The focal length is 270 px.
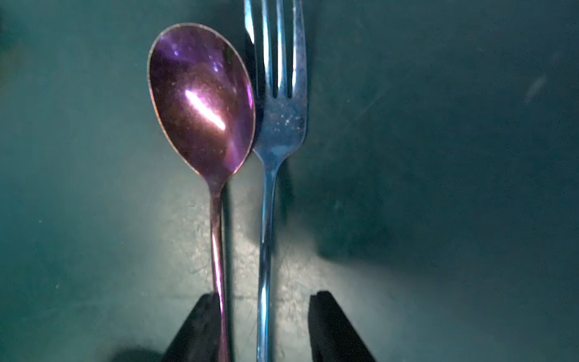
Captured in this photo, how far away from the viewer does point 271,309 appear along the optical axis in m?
0.12

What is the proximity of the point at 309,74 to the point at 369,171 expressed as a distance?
40mm

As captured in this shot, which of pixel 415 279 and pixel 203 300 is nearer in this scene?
pixel 203 300

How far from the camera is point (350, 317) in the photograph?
12.0cm

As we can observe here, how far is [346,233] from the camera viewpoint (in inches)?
4.44

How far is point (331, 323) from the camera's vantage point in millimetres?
83

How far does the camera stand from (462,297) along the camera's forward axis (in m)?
0.11

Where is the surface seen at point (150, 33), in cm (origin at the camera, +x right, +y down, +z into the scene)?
(-5.7, -5.6, 10.3)

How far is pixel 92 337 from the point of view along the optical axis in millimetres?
140

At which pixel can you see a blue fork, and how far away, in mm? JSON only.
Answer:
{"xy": [277, 111], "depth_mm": 99}

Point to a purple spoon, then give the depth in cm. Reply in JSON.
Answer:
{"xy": [204, 94], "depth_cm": 9.0}

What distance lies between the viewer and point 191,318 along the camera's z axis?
8.0 centimetres

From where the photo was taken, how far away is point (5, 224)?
0.13 metres

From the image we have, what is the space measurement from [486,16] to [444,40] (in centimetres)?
1.3

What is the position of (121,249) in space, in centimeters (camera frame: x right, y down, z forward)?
(-8.2, 3.1, 12.6)

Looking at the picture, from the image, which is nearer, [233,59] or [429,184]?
[233,59]

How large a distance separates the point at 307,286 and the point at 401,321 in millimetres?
38

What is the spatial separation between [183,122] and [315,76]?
51 millimetres

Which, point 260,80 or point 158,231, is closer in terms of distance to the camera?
point 260,80
